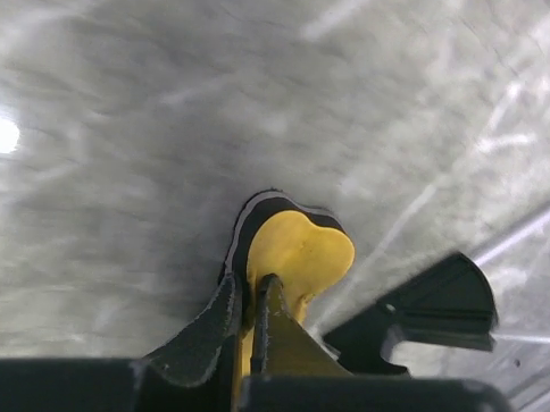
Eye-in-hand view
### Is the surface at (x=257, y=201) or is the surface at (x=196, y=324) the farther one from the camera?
surface at (x=257, y=201)

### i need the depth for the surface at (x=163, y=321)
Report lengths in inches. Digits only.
6.2

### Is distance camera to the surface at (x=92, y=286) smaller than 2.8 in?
no

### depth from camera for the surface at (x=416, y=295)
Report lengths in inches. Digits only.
7.2

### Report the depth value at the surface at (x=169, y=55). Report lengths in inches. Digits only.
4.7

